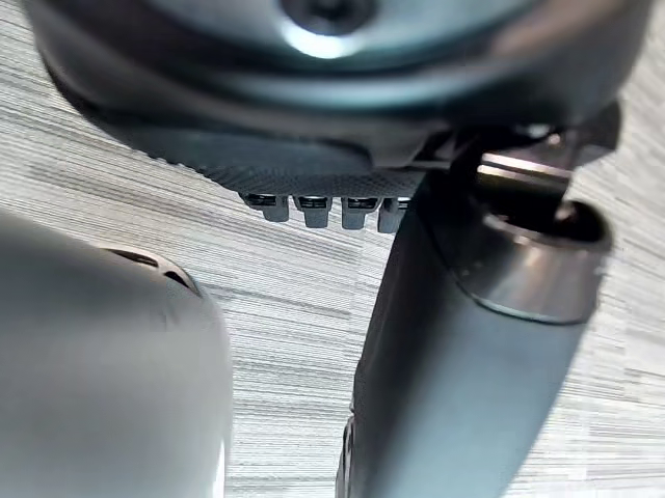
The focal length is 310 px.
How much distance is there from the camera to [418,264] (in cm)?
5.2

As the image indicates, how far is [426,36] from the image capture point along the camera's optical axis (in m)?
0.038

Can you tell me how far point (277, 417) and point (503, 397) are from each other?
0.541m

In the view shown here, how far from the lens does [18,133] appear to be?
0.408m

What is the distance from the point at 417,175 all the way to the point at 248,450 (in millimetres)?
574

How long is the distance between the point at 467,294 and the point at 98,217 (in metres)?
0.539

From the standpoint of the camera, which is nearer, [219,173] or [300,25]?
[300,25]

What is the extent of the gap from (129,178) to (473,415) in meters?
0.538

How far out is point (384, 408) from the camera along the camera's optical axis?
6.3 centimetres

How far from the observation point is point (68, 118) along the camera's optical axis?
0.425m

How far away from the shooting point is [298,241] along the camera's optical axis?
529 mm

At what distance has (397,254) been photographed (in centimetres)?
6.1

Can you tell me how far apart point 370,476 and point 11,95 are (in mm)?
633

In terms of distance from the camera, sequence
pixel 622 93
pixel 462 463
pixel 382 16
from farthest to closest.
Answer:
pixel 622 93 > pixel 462 463 > pixel 382 16

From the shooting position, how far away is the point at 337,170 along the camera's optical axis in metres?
0.061

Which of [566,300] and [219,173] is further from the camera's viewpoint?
[219,173]

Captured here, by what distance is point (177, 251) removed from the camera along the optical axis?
0.463 m

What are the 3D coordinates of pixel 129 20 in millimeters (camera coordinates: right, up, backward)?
(-28, 32, -40)

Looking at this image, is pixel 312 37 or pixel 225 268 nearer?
pixel 312 37

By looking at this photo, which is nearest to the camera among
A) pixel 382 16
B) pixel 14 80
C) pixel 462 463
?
pixel 382 16

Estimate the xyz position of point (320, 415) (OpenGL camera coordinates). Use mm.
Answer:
(-45, -263, -540)

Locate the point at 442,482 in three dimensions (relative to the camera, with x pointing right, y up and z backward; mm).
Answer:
(20, -46, -65)
